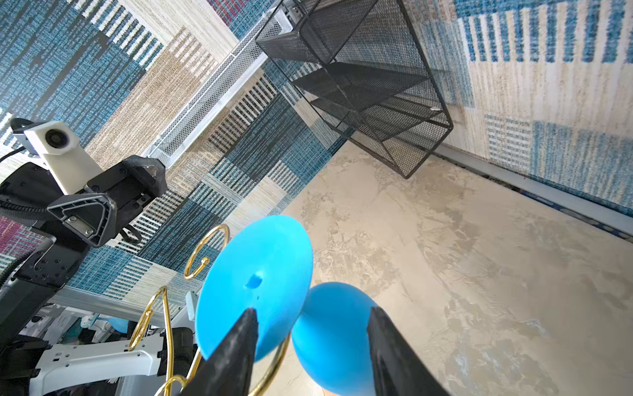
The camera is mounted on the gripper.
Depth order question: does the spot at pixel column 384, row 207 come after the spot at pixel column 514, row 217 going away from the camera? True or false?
True
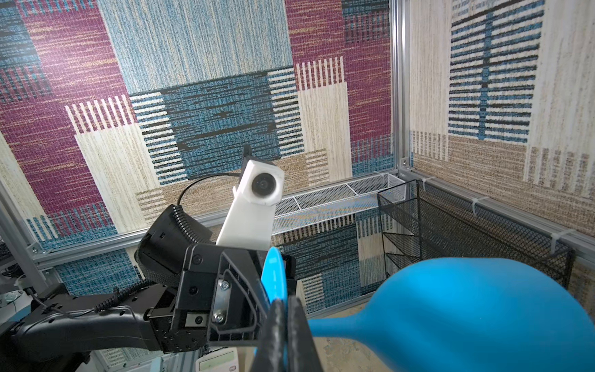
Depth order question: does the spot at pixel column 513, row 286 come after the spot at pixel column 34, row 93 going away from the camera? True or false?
False
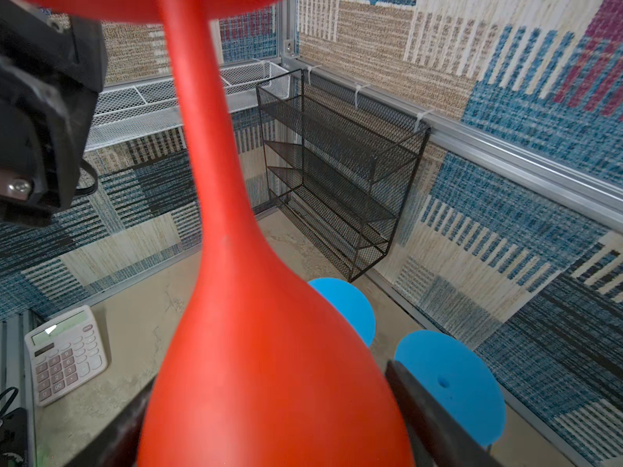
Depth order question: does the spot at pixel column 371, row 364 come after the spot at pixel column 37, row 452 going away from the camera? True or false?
False
